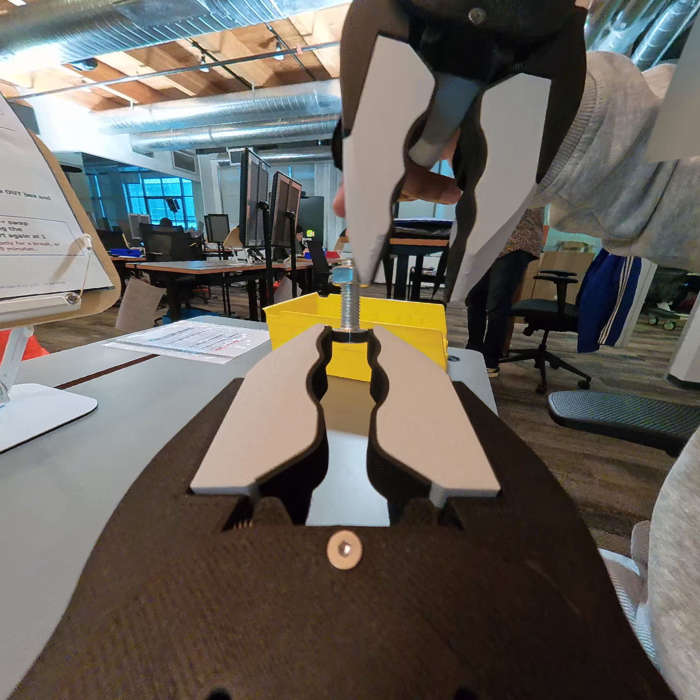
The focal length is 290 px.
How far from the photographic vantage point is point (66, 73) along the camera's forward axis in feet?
14.813

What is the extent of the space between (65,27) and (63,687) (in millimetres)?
4594

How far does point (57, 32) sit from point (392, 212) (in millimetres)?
4631

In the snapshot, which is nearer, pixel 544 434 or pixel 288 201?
pixel 288 201

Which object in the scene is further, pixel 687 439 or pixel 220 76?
pixel 220 76

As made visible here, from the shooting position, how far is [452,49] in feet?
0.397

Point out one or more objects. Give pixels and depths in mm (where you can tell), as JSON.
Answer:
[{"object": "yellow bin", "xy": [397, 321]}, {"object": "silver bolt", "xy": [350, 310], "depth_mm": 133}, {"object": "clear sleeve", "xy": [189, 337]}, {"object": "document stand", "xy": [38, 227], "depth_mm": 313}, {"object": "grey table", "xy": [113, 416], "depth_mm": 355}, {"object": "silver nut", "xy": [342, 273], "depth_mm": 129}]

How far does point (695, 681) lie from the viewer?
153 mm

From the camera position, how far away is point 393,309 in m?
0.600

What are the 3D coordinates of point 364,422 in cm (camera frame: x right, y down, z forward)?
(1.7, 8.9, 36.4)

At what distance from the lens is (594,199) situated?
241 mm

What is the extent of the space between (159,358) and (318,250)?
3.470 metres

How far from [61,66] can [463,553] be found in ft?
24.222

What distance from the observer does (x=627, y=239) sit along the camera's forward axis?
26.5cm

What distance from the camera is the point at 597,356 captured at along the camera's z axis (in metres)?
2.884

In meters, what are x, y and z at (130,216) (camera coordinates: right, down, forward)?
(-2.780, -1.696, 3.717)

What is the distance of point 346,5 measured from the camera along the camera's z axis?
307.1 centimetres

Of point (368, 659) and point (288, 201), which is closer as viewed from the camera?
point (368, 659)
